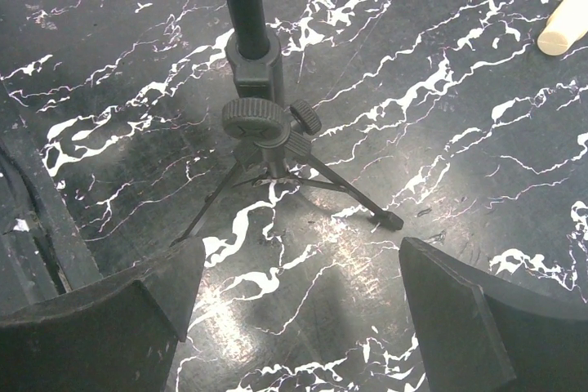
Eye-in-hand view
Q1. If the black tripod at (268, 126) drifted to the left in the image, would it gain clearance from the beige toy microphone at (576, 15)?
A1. yes

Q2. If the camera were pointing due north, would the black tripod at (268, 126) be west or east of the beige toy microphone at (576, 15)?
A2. west

